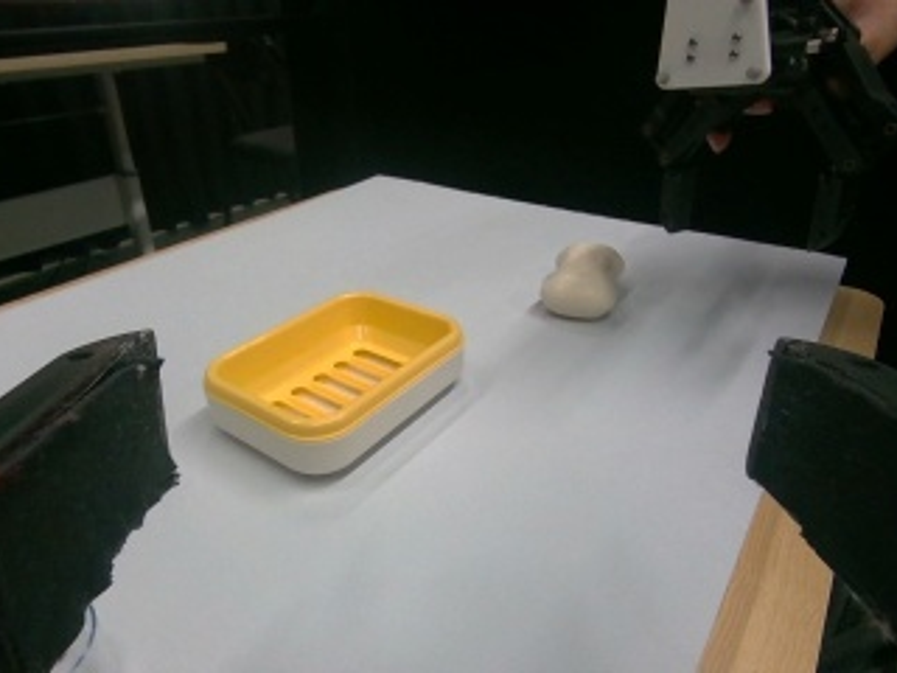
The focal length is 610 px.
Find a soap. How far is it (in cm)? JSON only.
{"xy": [581, 281], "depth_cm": 41.7}
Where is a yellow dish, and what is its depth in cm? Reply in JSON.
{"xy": [334, 377], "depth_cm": 35.3}
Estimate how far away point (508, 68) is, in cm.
83.1
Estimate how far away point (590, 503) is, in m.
0.274
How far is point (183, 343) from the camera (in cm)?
41.3
